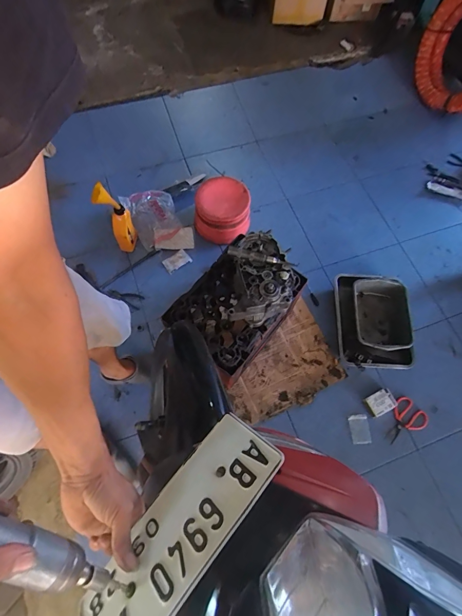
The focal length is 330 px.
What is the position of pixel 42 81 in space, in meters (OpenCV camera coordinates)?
(-0.124, -0.149, 0.218)

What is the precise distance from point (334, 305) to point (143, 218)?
3.167 feet

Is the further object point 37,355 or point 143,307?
point 143,307

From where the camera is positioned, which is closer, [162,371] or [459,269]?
[162,371]

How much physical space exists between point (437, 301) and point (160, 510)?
154.8 cm

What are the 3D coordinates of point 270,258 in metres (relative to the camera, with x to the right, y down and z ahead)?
(0.123, -0.155, 1.037)

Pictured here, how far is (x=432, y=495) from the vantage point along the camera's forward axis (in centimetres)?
114.4

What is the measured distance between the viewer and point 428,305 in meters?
1.515

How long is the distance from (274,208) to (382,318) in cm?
77.3

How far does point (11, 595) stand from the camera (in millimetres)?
1091

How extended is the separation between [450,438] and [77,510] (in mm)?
1351

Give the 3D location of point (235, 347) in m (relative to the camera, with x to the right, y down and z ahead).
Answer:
(0.014, 0.128, 1.077)

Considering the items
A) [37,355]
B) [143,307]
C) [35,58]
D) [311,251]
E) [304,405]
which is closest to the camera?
[35,58]

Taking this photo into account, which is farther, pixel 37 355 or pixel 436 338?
pixel 436 338

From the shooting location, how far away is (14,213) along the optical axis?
237 mm

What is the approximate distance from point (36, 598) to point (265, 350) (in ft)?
3.717

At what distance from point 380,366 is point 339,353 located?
0.159 metres

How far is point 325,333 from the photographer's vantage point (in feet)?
4.645

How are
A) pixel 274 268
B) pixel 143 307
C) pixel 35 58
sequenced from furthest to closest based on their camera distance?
pixel 143 307 → pixel 274 268 → pixel 35 58

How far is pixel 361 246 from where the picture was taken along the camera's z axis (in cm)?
155.0

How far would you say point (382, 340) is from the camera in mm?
1397

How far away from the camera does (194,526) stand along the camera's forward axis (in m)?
0.365

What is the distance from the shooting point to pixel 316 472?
428mm
